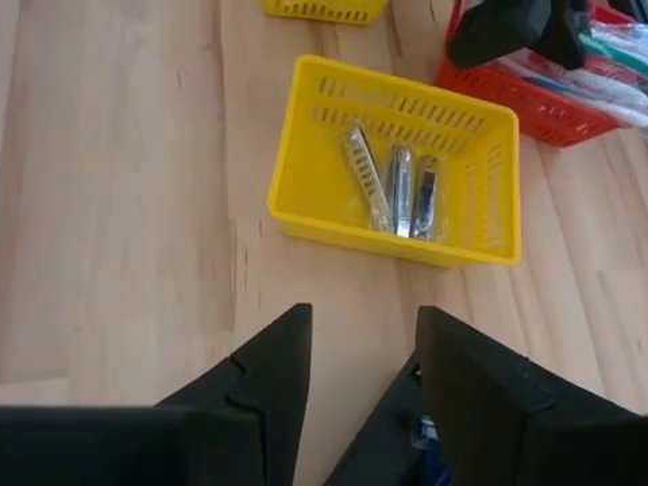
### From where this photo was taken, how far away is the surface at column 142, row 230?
278 mm

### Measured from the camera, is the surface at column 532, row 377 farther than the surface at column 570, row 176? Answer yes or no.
no

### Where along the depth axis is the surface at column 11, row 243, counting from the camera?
261 mm

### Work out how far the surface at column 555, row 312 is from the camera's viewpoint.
317 mm

